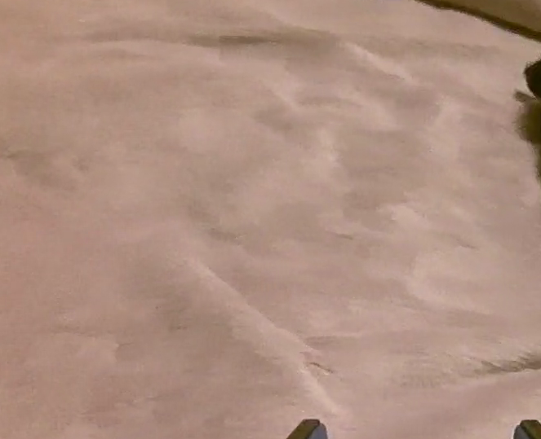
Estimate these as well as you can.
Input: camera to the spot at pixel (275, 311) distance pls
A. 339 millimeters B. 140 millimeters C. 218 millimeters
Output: C
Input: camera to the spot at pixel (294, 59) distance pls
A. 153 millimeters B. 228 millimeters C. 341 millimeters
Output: C
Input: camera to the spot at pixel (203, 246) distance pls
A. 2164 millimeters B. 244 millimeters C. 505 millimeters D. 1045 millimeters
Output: B
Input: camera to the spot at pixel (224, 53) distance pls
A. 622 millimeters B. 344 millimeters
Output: B
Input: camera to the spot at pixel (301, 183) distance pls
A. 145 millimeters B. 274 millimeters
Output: B
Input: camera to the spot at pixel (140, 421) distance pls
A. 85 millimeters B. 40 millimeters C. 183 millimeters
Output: C
